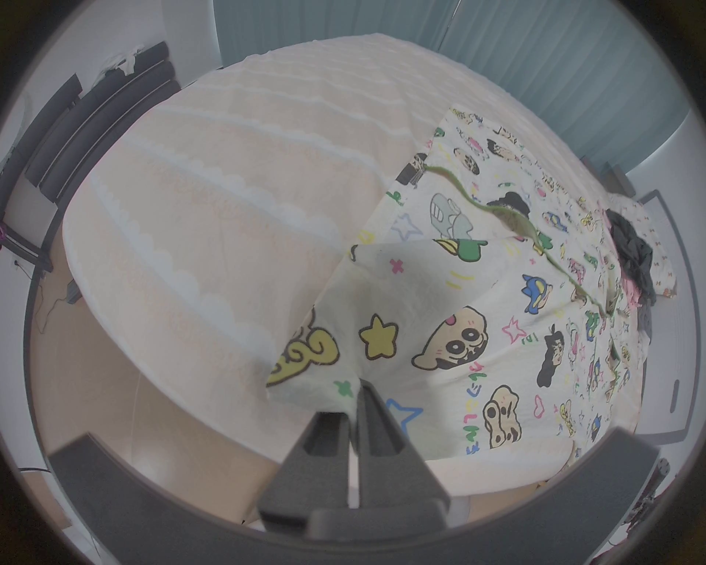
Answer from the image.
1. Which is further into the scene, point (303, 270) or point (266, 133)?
Comparing point (266, 133) and point (303, 270), the more distant object is point (266, 133).
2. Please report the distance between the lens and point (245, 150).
Looking through the camera, point (245, 150) is about 13.4 cm away.
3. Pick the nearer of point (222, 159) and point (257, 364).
Between point (222, 159) and point (257, 364), the one more in the foreground is point (257, 364).
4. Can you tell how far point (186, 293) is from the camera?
From the lens, point (186, 293) is about 9.7 cm away.
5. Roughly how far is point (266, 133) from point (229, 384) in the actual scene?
As the crow flies, point (266, 133) to point (229, 384) is 21.0 cm.
